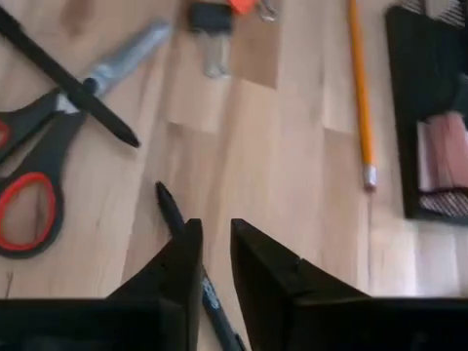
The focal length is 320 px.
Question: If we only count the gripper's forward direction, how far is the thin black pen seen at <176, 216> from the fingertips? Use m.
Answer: 0.078m

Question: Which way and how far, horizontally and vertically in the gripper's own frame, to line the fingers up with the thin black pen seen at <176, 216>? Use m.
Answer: left 0.019m and down 0.036m

